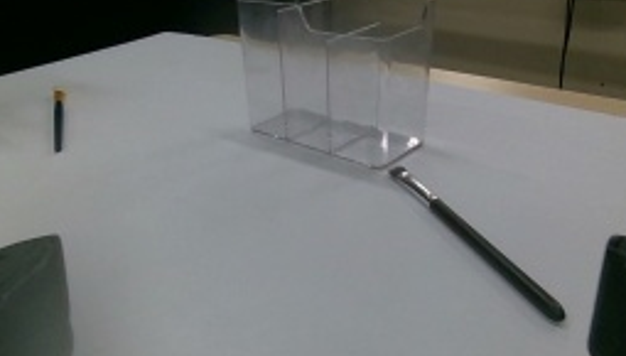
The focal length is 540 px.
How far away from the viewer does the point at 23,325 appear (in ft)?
0.225

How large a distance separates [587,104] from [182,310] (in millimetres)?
421

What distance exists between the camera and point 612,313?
85 millimetres

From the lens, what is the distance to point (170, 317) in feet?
0.760

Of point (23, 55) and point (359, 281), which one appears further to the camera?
point (23, 55)

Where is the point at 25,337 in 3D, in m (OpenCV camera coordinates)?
(-0.039, 0.022, 0.069)

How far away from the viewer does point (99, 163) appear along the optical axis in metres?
0.382

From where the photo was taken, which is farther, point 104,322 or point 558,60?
point 558,60

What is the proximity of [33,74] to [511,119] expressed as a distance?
51.8cm

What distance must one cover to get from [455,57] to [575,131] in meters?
1.319

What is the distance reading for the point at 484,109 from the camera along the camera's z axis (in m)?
0.444

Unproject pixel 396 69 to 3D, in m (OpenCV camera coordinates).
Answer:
(0.050, -0.065, 0.334)

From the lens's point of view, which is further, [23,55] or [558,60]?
[558,60]

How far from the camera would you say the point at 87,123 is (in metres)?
0.455

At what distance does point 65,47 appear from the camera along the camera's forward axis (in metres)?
0.936

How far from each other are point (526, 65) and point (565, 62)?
0.100m

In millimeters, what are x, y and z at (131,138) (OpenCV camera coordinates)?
(-147, -31, 425)

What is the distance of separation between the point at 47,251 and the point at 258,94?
334 mm

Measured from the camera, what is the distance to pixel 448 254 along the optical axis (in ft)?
0.879

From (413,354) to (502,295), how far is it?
5.6cm

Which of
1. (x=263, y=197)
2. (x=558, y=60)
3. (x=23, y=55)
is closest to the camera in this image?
(x=263, y=197)

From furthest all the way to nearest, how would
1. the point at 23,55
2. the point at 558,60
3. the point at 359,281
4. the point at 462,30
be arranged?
the point at 462,30 → the point at 558,60 → the point at 23,55 → the point at 359,281

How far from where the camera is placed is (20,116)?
484 millimetres
